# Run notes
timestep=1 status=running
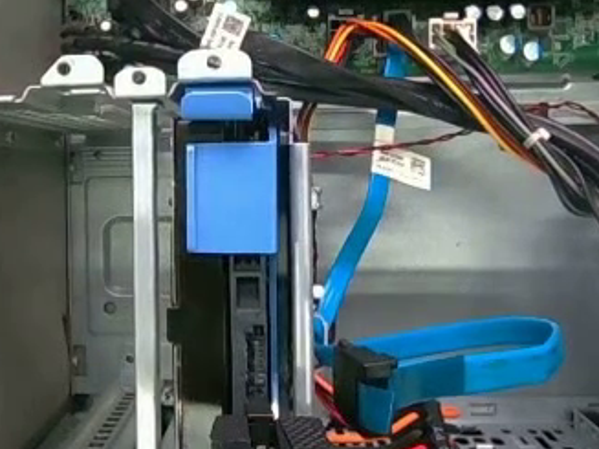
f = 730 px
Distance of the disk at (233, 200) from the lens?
~0.171 metres
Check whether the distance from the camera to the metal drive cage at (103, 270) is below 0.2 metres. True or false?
false
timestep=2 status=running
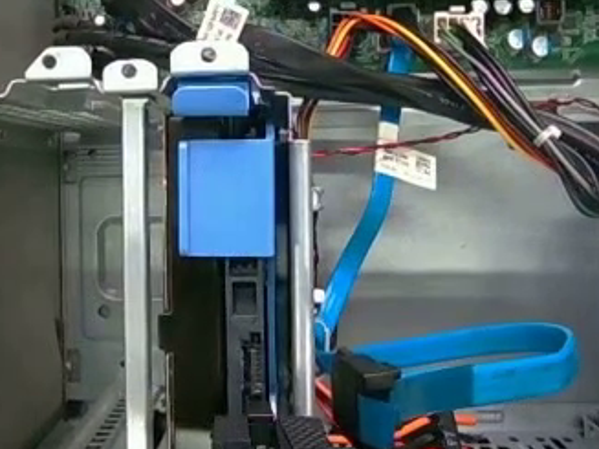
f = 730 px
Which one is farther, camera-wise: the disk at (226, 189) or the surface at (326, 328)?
the surface at (326, 328)
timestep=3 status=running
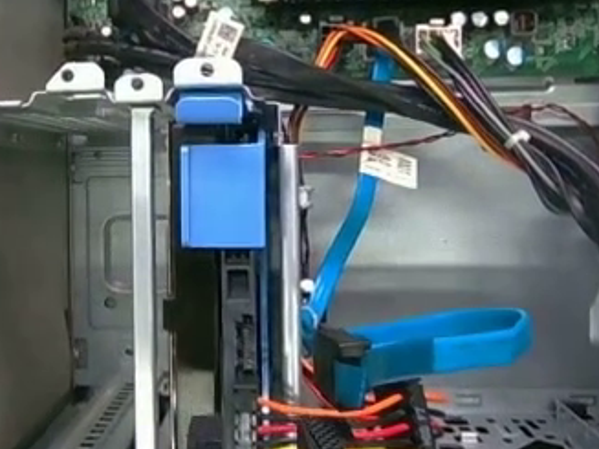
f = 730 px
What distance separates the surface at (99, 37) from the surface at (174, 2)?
~0.038 metres
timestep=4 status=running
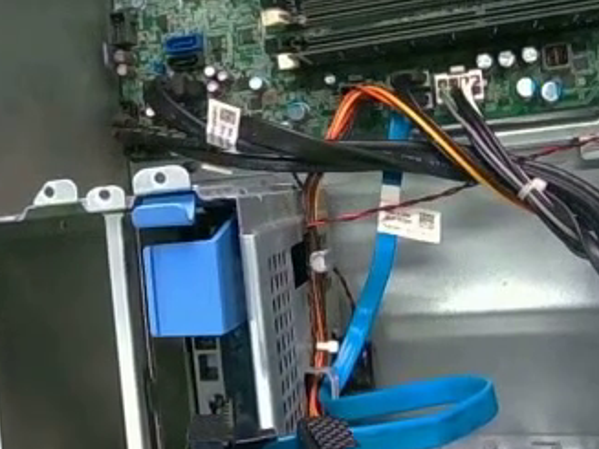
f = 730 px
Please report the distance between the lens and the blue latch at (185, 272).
~0.204 metres
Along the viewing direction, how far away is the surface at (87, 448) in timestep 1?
~0.249 metres
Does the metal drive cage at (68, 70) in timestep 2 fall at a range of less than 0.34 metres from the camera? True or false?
true
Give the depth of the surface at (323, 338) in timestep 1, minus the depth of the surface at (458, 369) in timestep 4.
-0.107 metres
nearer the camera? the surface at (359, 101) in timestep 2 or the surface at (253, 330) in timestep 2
the surface at (253, 330) in timestep 2
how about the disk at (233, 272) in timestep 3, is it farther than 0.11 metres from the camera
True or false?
true
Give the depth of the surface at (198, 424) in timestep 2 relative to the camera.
~0.170 metres
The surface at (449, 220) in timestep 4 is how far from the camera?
~0.345 metres
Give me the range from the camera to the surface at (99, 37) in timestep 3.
~0.299 metres
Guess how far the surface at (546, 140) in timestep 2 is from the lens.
~0.245 metres
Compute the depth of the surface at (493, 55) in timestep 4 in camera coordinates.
~0.314 metres
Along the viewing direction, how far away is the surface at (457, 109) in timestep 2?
~0.253 metres
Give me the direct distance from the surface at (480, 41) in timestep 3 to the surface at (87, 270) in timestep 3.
~0.207 metres
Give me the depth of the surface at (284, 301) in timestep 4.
~0.250 metres
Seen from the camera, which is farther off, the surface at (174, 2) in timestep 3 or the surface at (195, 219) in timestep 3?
the surface at (174, 2) in timestep 3
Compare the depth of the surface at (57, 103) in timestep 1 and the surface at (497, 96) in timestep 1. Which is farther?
the surface at (497, 96) in timestep 1
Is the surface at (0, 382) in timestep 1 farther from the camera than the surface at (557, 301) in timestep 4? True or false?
false
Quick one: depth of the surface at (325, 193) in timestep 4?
~0.293 metres
